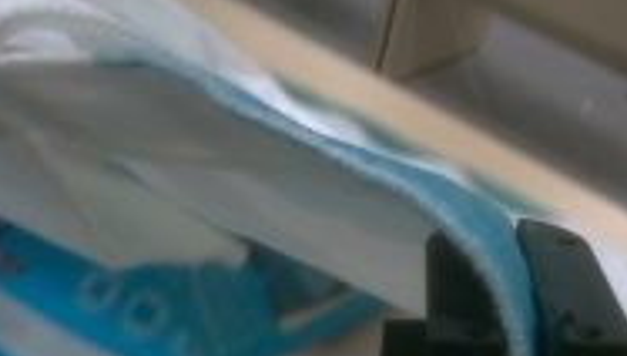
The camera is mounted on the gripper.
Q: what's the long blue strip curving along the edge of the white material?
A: a blue fabric edge
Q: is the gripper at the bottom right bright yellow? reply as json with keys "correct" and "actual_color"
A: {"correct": false, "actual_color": "black"}
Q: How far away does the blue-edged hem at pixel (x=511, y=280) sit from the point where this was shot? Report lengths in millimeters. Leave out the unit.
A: 89
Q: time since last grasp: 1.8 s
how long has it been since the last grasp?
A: 1.8 s
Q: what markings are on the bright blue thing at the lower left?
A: pale ring-like shapes
